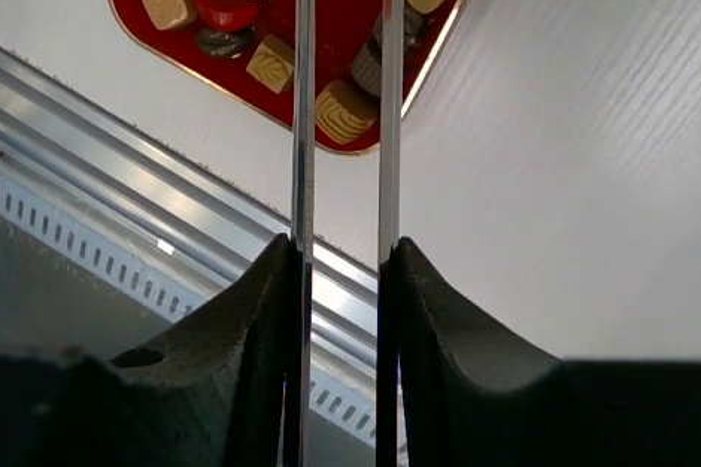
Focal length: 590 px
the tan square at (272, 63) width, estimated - 0.9 in.
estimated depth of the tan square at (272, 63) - 11.4 in.
